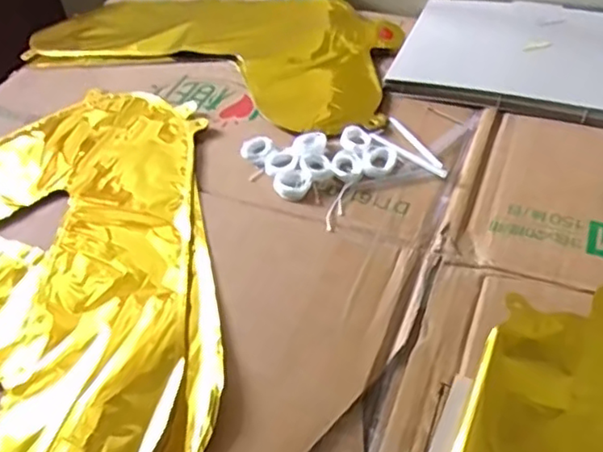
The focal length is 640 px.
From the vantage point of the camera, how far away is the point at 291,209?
47.7 cm

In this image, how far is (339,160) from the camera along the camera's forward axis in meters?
0.505

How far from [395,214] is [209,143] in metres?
0.178

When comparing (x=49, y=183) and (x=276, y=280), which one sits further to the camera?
(x=49, y=183)

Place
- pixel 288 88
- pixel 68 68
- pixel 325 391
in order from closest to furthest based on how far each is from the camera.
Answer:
pixel 325 391
pixel 288 88
pixel 68 68

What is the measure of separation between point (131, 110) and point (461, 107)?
296 millimetres

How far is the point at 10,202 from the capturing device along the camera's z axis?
50.9 centimetres

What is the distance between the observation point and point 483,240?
443 millimetres

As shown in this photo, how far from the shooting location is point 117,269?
446 millimetres

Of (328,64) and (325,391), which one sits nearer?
(325,391)

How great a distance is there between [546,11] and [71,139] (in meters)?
0.475

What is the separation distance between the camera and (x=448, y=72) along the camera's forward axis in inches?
22.72

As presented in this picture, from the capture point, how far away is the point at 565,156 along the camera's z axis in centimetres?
50.1

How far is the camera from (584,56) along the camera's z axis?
1.871 ft

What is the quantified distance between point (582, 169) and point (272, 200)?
240 mm

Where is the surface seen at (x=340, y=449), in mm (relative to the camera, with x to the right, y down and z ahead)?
(21, 122, 350)

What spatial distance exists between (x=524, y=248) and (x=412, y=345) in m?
0.112

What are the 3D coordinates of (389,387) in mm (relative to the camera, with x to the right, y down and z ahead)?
(51, 94, 373)

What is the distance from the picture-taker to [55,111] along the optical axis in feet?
1.963

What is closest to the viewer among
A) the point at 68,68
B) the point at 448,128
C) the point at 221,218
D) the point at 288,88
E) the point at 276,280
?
the point at 276,280

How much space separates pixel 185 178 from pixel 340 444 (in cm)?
24.8

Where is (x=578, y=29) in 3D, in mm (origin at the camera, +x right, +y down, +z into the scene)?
(266, -189, 607)

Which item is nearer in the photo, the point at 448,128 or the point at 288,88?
the point at 448,128
